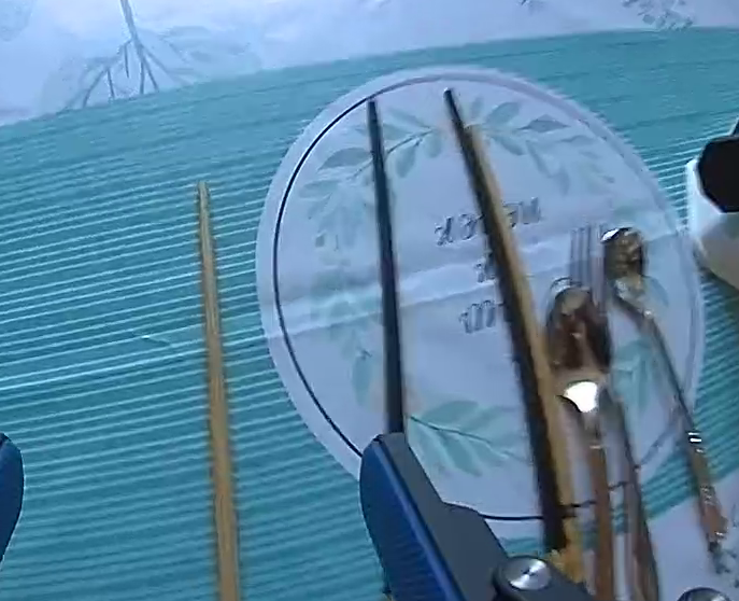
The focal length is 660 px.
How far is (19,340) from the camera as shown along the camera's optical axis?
0.665 ft

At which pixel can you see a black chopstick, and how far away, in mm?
(389, 319), 234 mm

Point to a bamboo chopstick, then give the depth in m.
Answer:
[219, 480], 0.203 m

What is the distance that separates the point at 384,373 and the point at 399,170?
81 millimetres

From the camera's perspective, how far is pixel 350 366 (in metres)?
0.225

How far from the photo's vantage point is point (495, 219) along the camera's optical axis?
0.844 feet

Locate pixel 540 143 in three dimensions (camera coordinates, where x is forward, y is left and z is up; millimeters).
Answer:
(277, -77, 66)

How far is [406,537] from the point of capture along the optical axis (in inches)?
3.54

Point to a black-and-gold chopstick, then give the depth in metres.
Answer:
[508, 297], 0.248 metres

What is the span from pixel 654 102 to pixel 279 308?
0.719ft

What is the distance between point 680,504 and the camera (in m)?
0.236

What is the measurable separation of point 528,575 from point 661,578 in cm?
19.1

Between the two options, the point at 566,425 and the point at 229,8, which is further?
the point at 229,8

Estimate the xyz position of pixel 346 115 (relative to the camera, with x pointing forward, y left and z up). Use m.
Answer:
(0.262, 0.008, 0.074)

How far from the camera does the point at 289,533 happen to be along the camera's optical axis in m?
0.202

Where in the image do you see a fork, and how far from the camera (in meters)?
[583, 260], 0.261 meters

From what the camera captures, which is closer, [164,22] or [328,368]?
[328,368]

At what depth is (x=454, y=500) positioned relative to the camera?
21.7 centimetres

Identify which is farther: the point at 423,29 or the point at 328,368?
the point at 423,29

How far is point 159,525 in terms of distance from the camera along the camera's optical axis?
0.194 metres

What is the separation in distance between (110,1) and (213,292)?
0.150 m
